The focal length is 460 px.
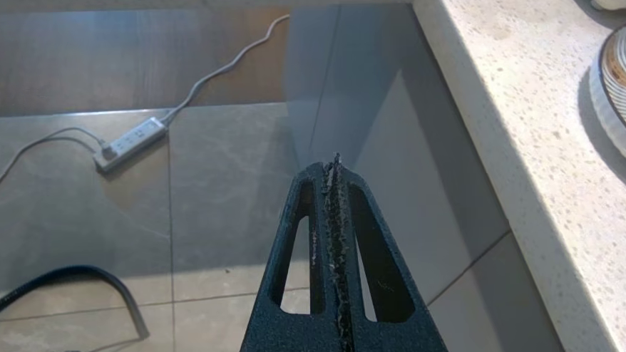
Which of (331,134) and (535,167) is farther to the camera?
(331,134)

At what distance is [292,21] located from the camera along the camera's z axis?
1155mm

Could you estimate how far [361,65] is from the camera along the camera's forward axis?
681mm

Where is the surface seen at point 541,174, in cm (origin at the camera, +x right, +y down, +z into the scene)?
(14.9, 0.0, 31.4)

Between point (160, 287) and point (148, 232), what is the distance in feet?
0.513

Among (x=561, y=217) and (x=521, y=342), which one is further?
(x=521, y=342)

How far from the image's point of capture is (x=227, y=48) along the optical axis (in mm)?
1603

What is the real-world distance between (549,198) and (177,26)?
1.570 metres

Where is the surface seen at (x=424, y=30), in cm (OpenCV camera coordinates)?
(10.0, -13.4, 43.9)

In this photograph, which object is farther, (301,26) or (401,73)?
(301,26)

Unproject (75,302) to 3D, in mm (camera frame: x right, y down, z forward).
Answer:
(-561, 296, 1023)

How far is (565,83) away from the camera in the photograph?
1.207 feet

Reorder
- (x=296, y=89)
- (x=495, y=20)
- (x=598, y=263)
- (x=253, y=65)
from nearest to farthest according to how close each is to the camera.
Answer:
(x=598, y=263)
(x=495, y=20)
(x=296, y=89)
(x=253, y=65)

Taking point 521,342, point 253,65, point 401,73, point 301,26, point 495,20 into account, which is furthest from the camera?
point 253,65

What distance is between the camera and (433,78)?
1.558 ft

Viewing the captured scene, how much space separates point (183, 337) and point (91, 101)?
79.5 cm

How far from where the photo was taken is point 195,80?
149.1cm

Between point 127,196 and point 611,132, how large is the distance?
1.131 metres

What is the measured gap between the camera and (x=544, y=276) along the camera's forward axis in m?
0.306

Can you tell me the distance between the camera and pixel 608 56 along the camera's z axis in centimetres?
35.5

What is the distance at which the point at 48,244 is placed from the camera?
109.4 cm

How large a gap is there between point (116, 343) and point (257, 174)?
57.1cm

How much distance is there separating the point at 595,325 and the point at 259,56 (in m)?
1.470
